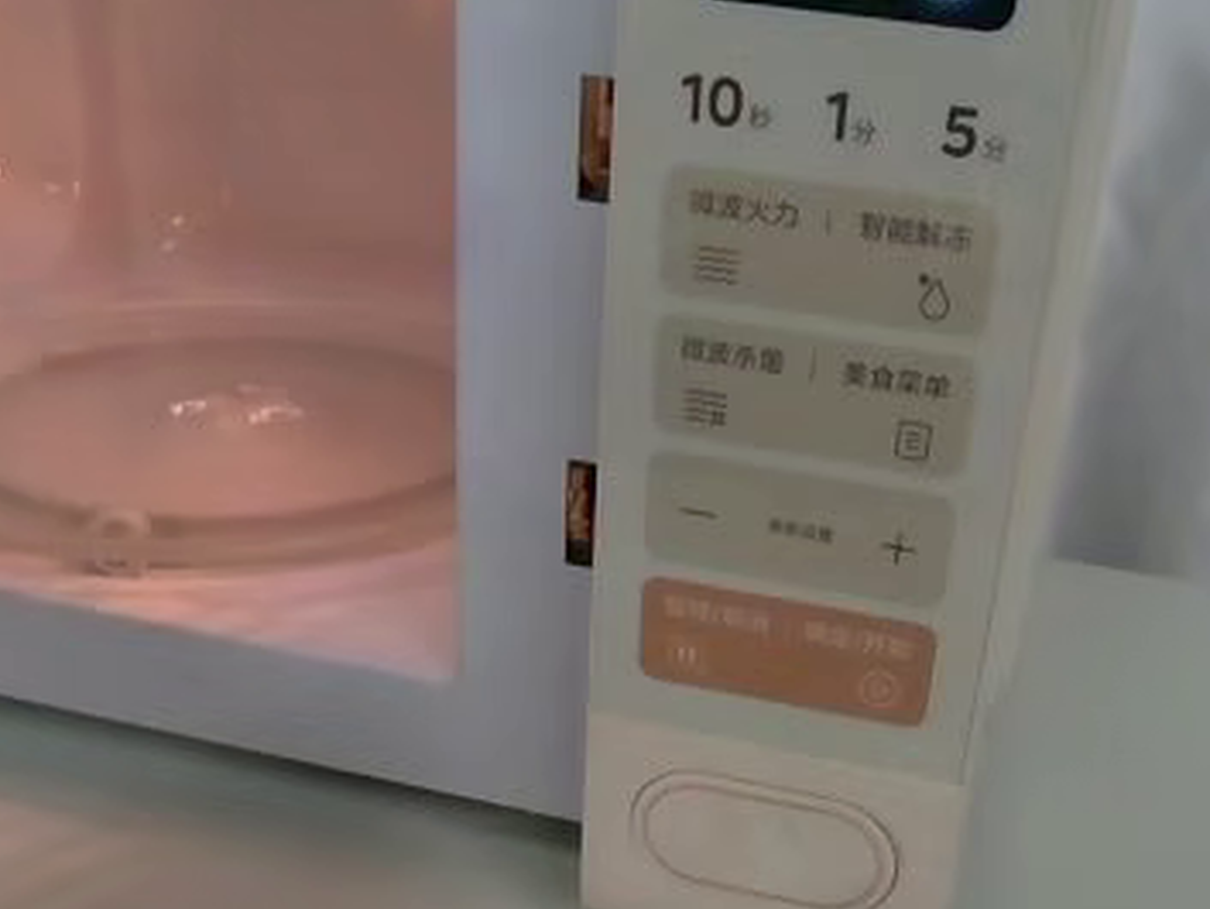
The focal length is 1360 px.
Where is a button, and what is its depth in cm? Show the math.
Position in the image: (766, 842)
Endpoints: (634, 816), (896, 868)
Size in the image = √((896 - 634)² + (868 - 816)²) = 267 px
Actual size ≈ 5.7 cm
Distance from the camera = focal length · actual size / size in the image = 1360 · 5.7 / 267 = 29.0 cm
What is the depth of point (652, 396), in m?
0.251
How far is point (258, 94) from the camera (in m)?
0.559
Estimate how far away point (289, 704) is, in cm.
33.4
